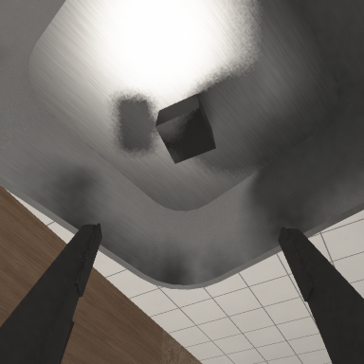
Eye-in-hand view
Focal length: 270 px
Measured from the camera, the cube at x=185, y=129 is 6.9 inches away.
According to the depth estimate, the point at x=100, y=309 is 61.8 inches from the camera.
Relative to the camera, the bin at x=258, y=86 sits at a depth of 7.4 inches.
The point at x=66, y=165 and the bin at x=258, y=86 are 5.6 inches apart.
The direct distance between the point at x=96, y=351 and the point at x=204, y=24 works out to 86.8 inches.
